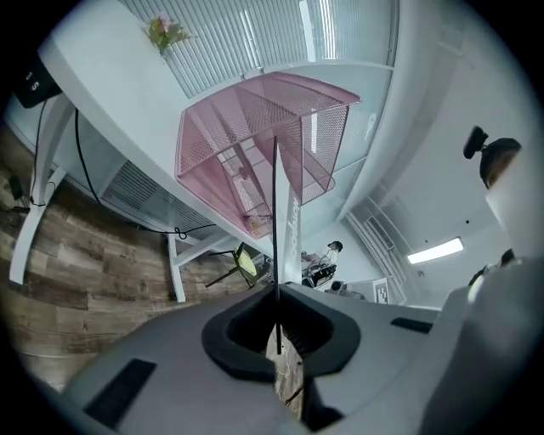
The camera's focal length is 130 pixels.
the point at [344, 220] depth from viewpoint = 3.3 metres
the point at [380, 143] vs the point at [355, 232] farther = The point at [355, 232]
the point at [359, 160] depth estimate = 1.4 metres
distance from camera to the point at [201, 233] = 1.2 metres
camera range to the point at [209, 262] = 1.4 metres
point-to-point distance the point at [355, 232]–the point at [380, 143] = 2.6 metres
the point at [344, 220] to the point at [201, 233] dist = 3.5 metres
